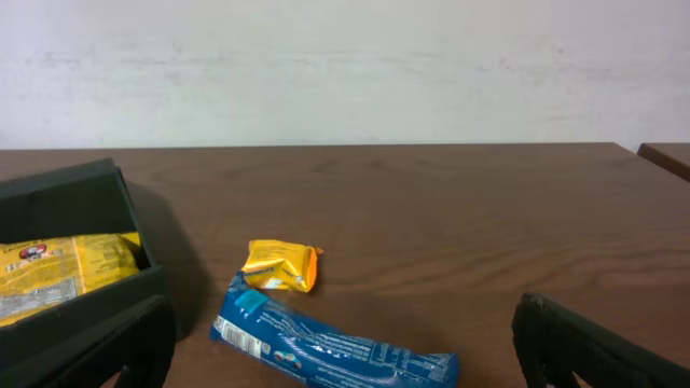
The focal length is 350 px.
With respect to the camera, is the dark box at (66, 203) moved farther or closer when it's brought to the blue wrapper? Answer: Closer
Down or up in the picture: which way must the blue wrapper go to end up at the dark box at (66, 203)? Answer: Up
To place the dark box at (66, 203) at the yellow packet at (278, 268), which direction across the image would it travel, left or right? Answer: Right
